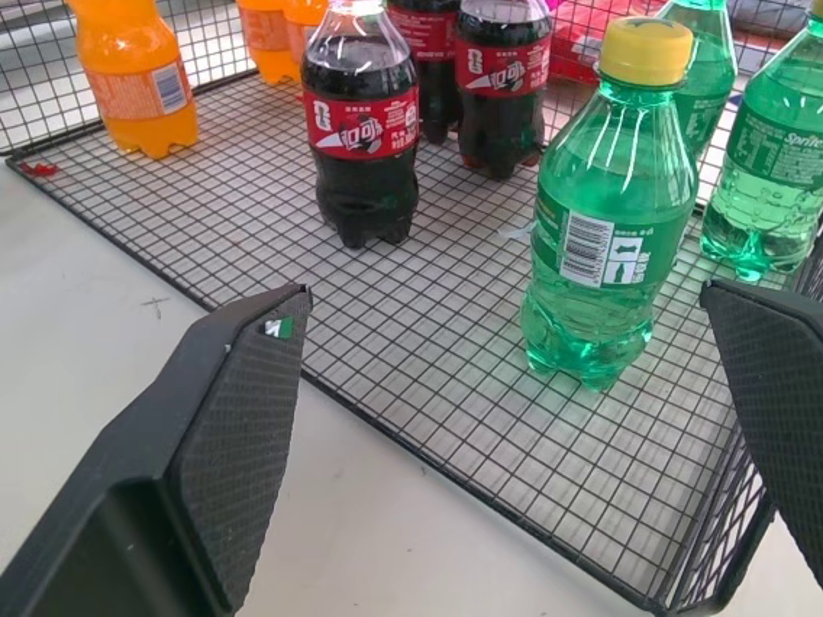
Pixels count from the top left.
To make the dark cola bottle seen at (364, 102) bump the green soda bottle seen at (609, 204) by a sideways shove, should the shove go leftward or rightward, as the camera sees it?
rightward
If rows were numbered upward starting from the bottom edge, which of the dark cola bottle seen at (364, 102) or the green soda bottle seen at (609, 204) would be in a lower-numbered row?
the green soda bottle
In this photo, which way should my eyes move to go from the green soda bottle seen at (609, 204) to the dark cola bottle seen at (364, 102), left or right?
left
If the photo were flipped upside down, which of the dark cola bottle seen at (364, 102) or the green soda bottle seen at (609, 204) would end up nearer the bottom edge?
the dark cola bottle
